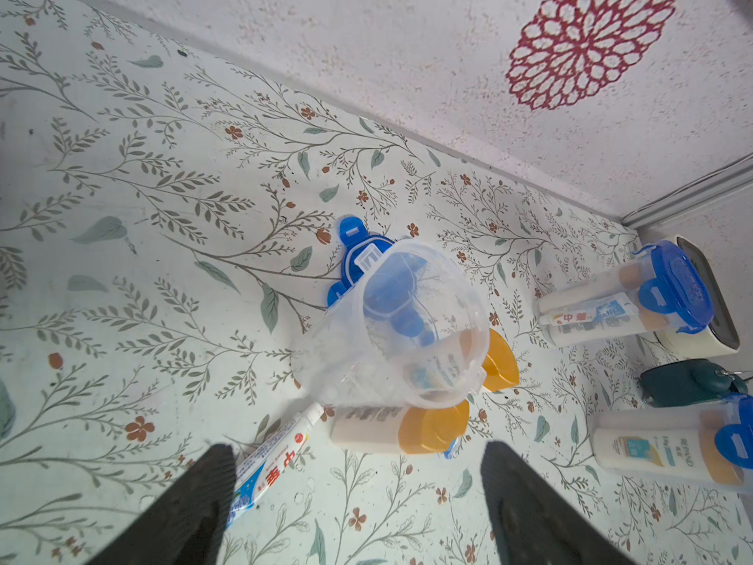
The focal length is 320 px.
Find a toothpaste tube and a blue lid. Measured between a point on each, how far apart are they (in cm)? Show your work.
Toothpaste tube: at (259, 472), depth ≈ 21.4 cm
Blue lid: at (676, 293), depth ≈ 30.7 cm
Gap across the image ≈ 39.0 cm
Depth gap = 30.7 − 21.4 = 9.3 cm
Straight-line distance = √(gap across the image² + depth gap²) = √(39.0² + 9.3²) = 40.1 cm
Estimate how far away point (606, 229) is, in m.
0.602
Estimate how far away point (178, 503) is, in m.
0.070
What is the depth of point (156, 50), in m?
0.300
